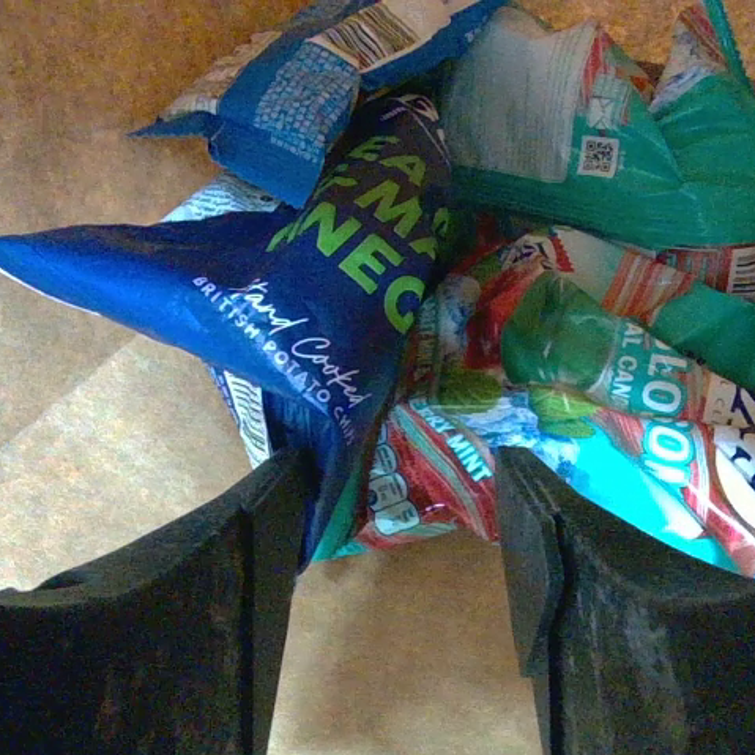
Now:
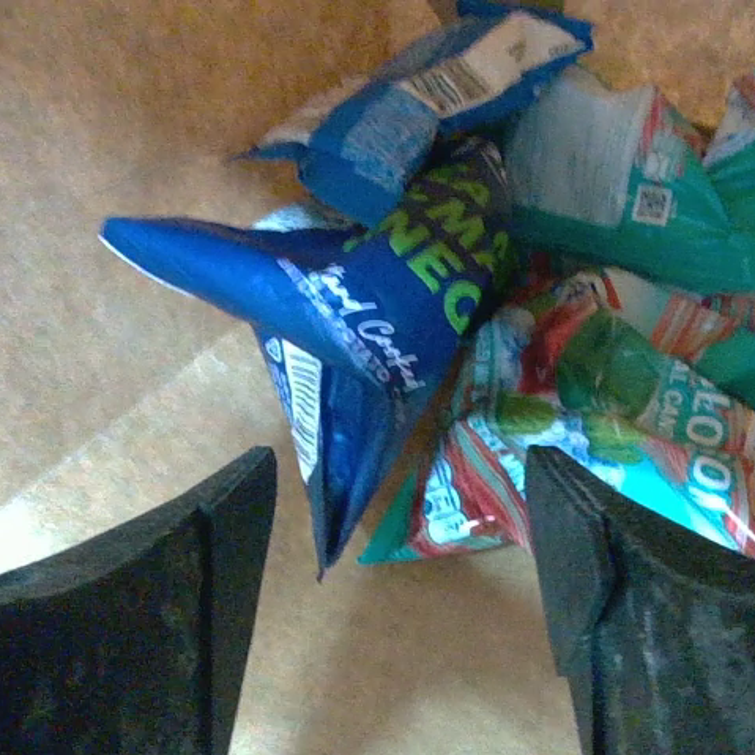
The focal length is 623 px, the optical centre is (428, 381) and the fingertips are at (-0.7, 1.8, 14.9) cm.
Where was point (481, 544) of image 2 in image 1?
[432, 532]
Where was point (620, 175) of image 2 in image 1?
[562, 126]
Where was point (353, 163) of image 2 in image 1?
[268, 132]
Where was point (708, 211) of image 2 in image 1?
[657, 161]
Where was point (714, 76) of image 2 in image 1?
[661, 9]
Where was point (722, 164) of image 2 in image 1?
[671, 108]
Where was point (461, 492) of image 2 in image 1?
[407, 479]
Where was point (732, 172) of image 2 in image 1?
[681, 116]
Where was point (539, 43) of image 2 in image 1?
out of view
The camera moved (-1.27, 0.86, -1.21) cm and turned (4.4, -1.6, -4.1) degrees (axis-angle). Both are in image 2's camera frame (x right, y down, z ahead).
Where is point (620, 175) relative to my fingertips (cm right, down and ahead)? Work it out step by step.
Match in image 1: (562, 126)
Lens distortion: small
With the camera's turn undone = (562, 126) rotated by (-4.4, 1.6, 4.1) degrees = (592, 189)
Shift in x = 592 - 620 = -28 px
Pixels from centre = 592 - 428 = 164 px
Depth = (focal length * move right - pixels from centre * move ahead) / shift = (623 * (-1.27) - 164 * (-1.21)) / (-28) = (-791.21 - (-198.44)) / (-28) = -592.77 / (-28) = 21.2 cm
Right of the camera = (x - centre x) * depth / focal length = (620 - 428) * 21.2 / 623 = 6.5 cm
Down from the camera = (y - centre y) * depth / focal length = (175 - 381) * 21.2 / 623 = -7.0 cm
Offset = (right, down, depth) - fingertips = (6.5, -7.0, 21.2) - (-0.7, 1.8, 14.9) = (7.2, -8.8, 6.3) cm
Between the fingers? no
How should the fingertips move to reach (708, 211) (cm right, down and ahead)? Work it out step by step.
Match in image 1: (657, 161)
Lens distortion: small
With the camera's turn undone = (657, 161) rotated by (-4.4, 1.6, 4.1) degrees = (685, 229)
Shift in x = 685 - 708 = -23 px
Pixels from centre = 685 - 428 = 257 px
Depth = (focal length * move right - pixels from centre * move ahead) / shift = (623 * (-1.27) - 257 * (-1.21)) / (-23) = (-791.21 - (-310.97)) / (-23) = -480.24 / (-23) = 20.9 cm
Right of the camera = (x - centre x) * depth / focal length = (708 - 428) * 20.9 / 623 = 9.4 cm
Down from the camera = (y - centre y) * depth / focal length = (211 - 381) * 20.9 / 623 = -5.7 cm
Offset = (right, down, depth) - fingertips = (9.4, -5.7, 20.9) - (-0.7, 1.8, 14.9) = (10.1, -7.5, 6.0) cm
Between the fingers? no
